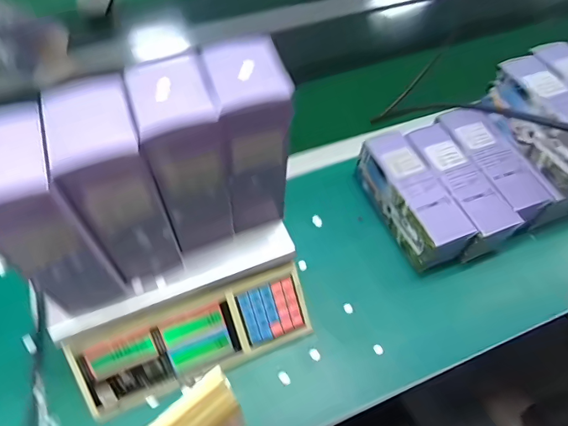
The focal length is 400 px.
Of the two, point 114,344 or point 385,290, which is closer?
point 114,344

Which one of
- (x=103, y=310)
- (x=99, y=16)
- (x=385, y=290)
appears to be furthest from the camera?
(x=99, y=16)

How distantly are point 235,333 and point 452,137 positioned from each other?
0.430 metres

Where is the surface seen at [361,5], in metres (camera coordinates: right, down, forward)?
(0.389, -1.046, 2.034)

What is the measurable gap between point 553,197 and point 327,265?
32.0 cm

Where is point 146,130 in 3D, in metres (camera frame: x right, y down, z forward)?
(-0.110, -0.066, 0.317)

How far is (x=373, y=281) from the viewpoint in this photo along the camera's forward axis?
58.5 centimetres

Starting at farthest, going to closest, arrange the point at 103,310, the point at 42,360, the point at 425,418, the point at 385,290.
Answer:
the point at 425,418
the point at 385,290
the point at 42,360
the point at 103,310

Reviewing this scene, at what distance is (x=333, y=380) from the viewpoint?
1.640ft

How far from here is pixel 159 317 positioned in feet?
1.504

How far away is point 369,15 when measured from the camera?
185.4 centimetres

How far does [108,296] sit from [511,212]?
20.13 inches

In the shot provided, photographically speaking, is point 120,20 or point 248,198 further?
point 120,20

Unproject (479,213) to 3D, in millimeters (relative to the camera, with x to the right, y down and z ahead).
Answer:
(257, 1, 536)

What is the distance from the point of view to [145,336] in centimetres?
45.5

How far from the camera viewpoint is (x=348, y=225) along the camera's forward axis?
61.3cm

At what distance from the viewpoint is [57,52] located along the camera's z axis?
78.9 cm

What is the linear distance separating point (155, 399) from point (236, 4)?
976 mm

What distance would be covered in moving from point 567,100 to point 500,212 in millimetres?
186

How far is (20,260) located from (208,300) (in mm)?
203

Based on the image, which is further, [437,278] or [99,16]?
[99,16]

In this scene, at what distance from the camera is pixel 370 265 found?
0.594 m

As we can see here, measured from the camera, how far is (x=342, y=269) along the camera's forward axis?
0.588 meters
